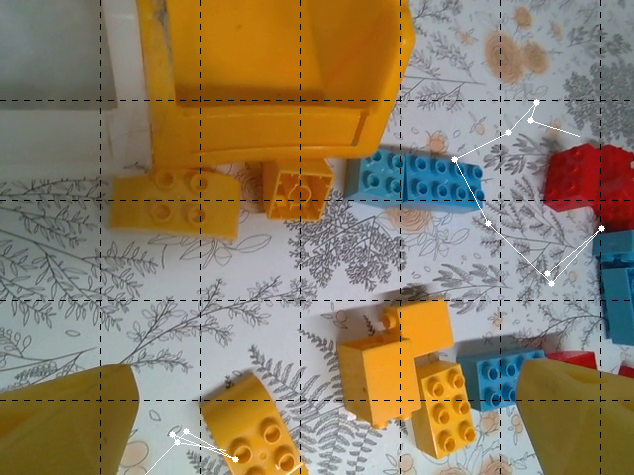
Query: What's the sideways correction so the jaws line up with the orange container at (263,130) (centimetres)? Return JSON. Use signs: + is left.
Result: {"left_cm": 2.9}
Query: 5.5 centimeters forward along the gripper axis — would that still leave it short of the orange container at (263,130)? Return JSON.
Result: {"estimate": true}
